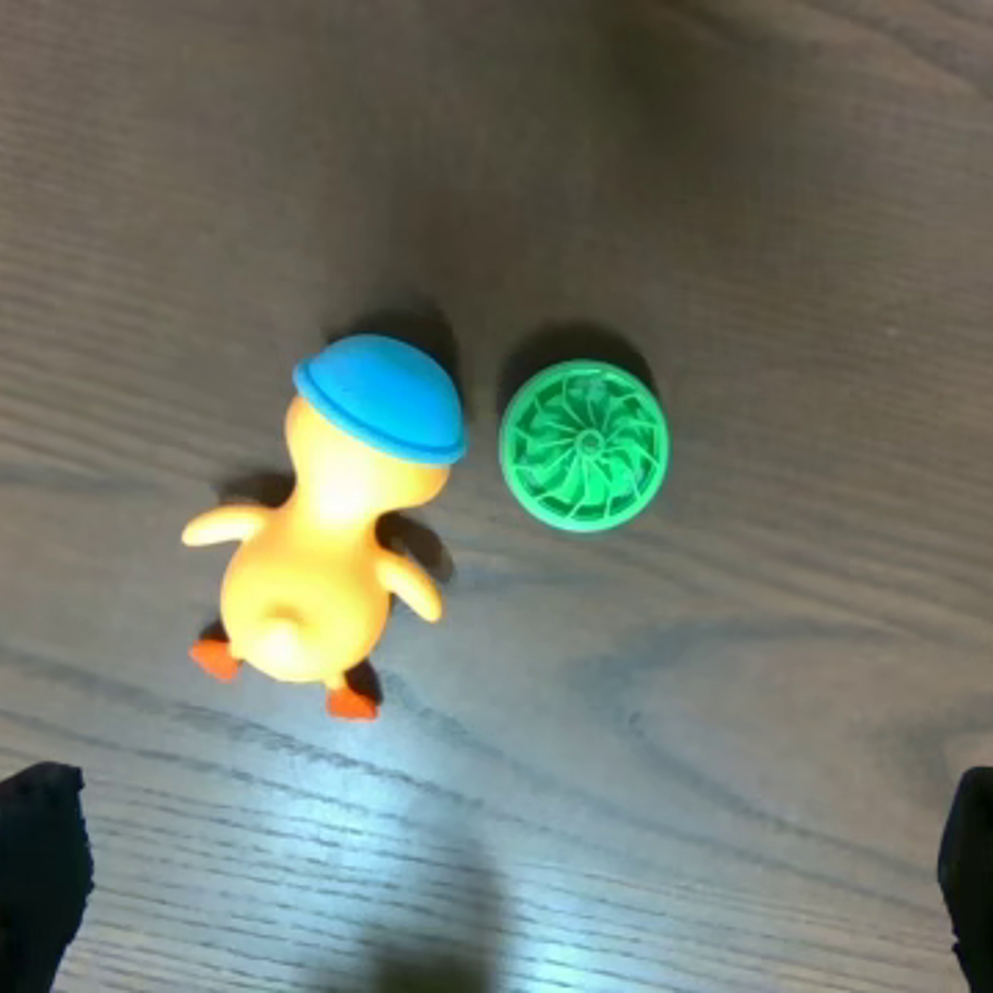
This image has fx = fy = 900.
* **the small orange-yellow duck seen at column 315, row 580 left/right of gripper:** left
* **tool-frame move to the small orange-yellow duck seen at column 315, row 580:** left 52 millimeters / down 60 millimeters / forward 147 millimeters
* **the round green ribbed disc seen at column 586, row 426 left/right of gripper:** right
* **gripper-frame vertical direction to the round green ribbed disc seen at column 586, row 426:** down
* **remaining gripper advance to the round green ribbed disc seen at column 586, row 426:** 180 millimeters
